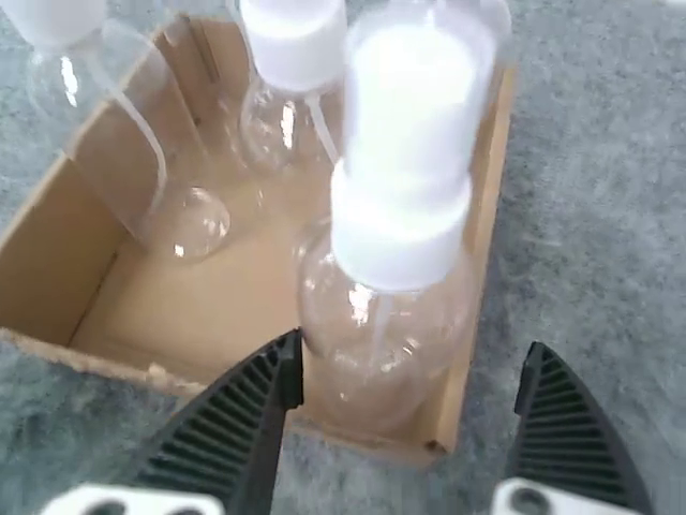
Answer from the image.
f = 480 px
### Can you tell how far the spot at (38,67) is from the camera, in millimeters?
136 millimeters

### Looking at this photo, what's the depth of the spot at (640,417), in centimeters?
18.6 centimeters

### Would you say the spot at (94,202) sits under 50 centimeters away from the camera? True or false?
true

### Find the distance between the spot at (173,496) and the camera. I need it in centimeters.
7.5 centimeters

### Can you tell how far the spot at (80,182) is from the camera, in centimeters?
19.3 centimeters

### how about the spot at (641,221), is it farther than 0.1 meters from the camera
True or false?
true

